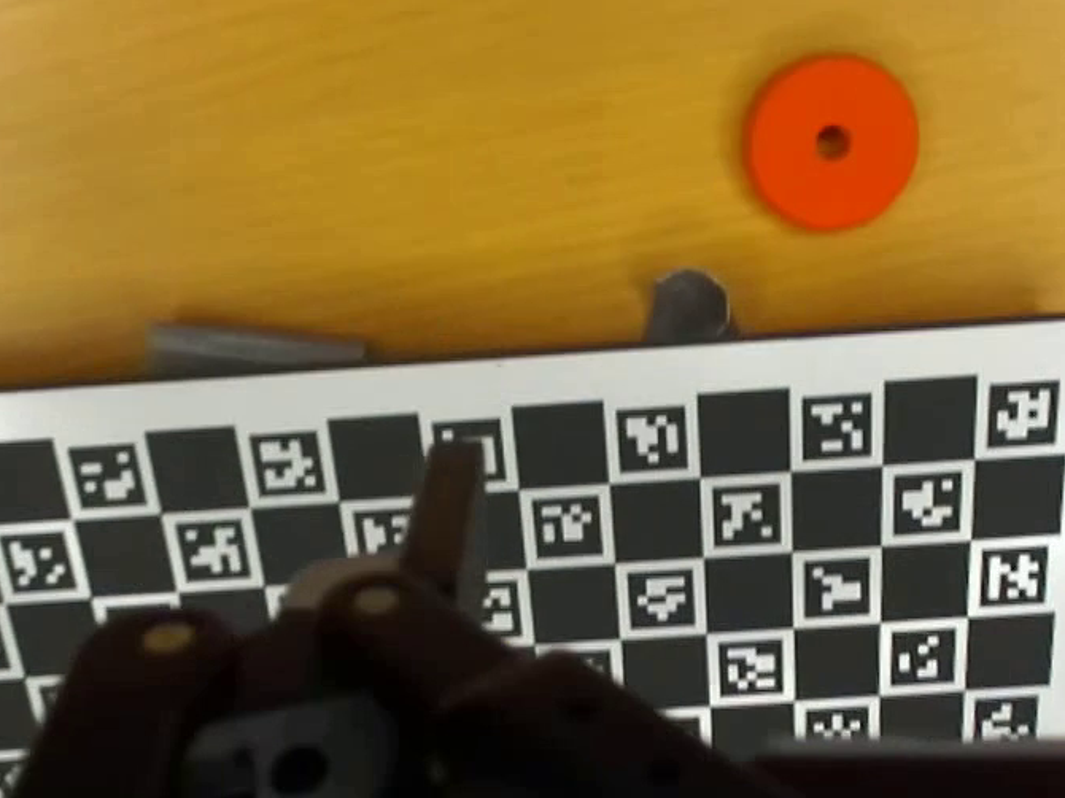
Width of the loose orange disc at x=832, y=143 please. Answer: The loose orange disc at x=832, y=143 is approximately 3.6 centimetres in width.
Guess how far the patterned board at x=657, y=523 is from the lens. Answer: The patterned board at x=657, y=523 is at a depth of 26.1 centimetres.
Please report the distance between the lens and the loose orange disc at x=832, y=143. Answer: In camera coordinates, the loose orange disc at x=832, y=143 has a depth of 25.2 centimetres.
